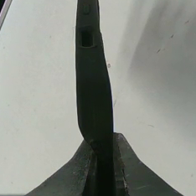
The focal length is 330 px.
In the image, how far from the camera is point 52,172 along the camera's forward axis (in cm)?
36.2

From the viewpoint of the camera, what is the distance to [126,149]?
0.388 ft

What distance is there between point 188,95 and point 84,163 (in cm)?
16.0

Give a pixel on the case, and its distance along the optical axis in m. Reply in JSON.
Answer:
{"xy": [92, 75], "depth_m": 0.128}

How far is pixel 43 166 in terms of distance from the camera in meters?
0.374

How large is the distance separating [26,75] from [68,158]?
5.09 inches

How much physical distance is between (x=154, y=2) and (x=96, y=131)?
0.597 ft

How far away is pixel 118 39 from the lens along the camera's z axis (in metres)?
0.300

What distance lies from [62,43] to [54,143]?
4.32 inches

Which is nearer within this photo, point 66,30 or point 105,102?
point 105,102

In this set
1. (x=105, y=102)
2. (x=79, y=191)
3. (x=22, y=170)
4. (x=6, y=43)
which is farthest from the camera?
(x=6, y=43)

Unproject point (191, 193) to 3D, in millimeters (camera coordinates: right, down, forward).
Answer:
(68, 69, 236)

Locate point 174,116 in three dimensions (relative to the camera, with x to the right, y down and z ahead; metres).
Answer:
(0.059, 0.015, 0.251)

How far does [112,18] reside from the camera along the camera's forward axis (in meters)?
0.308

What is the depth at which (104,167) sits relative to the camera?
0.110 metres

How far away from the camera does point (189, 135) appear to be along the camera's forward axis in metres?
0.240

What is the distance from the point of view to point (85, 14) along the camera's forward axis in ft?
0.483

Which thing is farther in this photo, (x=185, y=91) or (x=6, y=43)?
(x=6, y=43)
